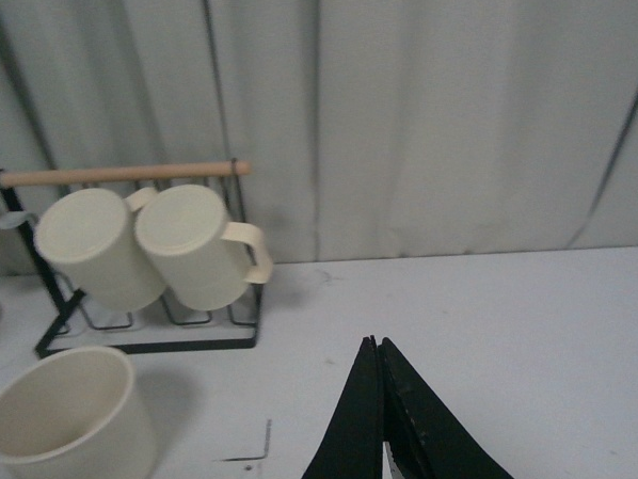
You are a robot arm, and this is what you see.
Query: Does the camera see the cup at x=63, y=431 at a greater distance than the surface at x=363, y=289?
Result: no
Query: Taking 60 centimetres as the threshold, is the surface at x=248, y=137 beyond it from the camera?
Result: no
